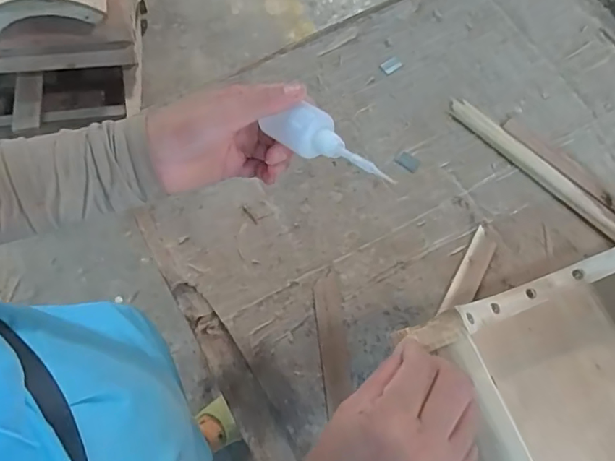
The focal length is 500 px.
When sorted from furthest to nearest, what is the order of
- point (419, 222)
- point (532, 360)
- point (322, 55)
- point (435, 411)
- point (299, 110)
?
point (322, 55), point (419, 222), point (532, 360), point (299, 110), point (435, 411)

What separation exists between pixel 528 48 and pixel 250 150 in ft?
1.247

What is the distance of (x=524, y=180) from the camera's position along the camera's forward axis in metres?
0.520

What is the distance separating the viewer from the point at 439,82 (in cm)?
55.8

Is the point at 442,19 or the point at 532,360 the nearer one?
the point at 532,360

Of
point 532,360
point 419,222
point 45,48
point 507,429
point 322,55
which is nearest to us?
point 507,429

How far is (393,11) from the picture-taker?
1.931ft

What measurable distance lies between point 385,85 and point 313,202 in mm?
165

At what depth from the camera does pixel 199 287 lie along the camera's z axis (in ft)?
1.542

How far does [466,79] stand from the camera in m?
0.556

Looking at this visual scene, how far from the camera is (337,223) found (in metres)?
0.497

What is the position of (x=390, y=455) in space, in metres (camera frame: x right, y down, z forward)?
(0.041, 0.112, 0.249)

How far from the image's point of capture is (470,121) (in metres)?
0.539

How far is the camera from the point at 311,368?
0.452m

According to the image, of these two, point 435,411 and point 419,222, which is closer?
point 435,411

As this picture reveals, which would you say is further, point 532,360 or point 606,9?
point 606,9

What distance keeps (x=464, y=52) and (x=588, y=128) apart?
15.8cm

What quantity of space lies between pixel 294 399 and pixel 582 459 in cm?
24.4

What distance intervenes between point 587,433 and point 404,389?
25.7cm

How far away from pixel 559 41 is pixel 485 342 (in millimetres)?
374

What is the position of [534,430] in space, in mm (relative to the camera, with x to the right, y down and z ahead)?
(188, 166, 414)

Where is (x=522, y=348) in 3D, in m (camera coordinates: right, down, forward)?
(0.187, 0.103, 0.436)

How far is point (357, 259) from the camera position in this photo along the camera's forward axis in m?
0.484
